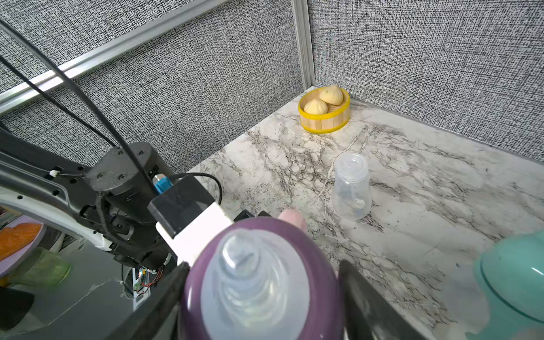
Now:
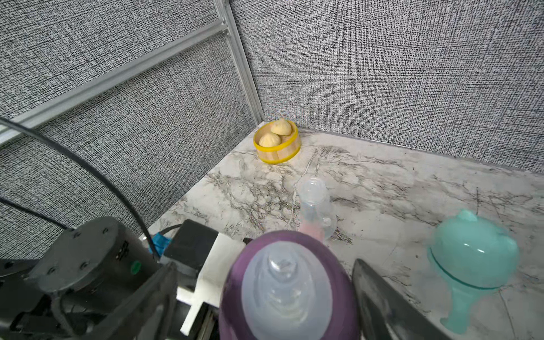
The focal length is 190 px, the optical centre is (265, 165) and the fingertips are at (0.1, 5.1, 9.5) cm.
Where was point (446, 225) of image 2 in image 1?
[512, 242]
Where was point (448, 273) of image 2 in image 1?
[496, 293]
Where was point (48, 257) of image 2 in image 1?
[99, 165]
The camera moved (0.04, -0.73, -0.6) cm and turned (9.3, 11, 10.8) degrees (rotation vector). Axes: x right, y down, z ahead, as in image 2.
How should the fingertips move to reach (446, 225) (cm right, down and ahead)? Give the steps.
Match in image 1: (512, 242)
Lens distortion: small
Without the rotation = (512, 242) rotated by (-9.3, -11, -10.8) degrees = (453, 221)
Shift in x = 453 − 446 = 7 px, too small to triangulate
Depth by eye ≈ 23.2 cm
Right of the camera ≈ 22.2 cm
Down from the camera ≈ 6.9 cm
From the fingertips = (right, down, depth) − fingertips = (22.2, 6.9, 23.2) − (0.1, 5.1, 9.5) = (22.1, 1.8, 13.7) cm
Would closing now pinch that exact spot? no
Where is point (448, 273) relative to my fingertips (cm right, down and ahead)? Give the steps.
Match in image 1: (496, 293)
Lens distortion: small
Without the rotation = (496, 293) rotated by (-9.3, -11, -10.8) degrees = (457, 271)
Shift in x = 457 − 448 = 9 px, too small to triangulate
Depth by eye ≈ 22.8 cm
Right of the camera ≈ 22.1 cm
Down from the camera ≈ 12.1 cm
From the fingertips = (right, down, depth) − fingertips = (22.1, 12.1, 22.8) − (0.1, 5.1, 9.5) = (22.0, 7.0, 13.3) cm
Would closing now pinch that exact spot? no
